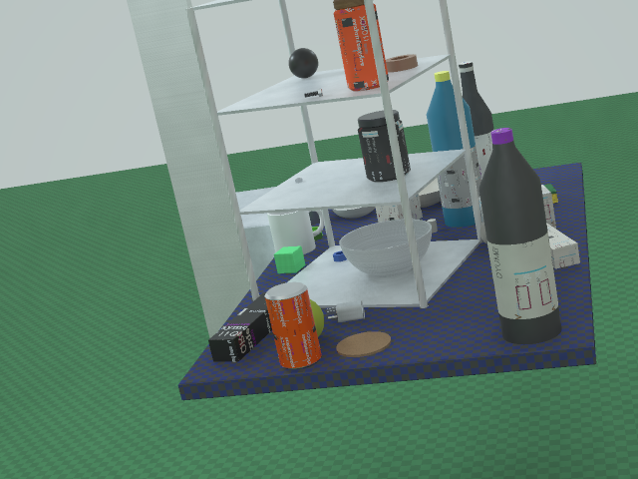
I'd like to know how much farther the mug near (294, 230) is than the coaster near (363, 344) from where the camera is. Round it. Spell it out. fifty-one centimetres
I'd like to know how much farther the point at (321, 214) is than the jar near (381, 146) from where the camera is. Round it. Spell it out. thirty-nine centimetres
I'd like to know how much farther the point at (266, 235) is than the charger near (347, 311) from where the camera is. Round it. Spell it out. one hundred sixty centimetres
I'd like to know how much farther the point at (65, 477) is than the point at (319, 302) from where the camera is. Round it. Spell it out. ninety-six centimetres
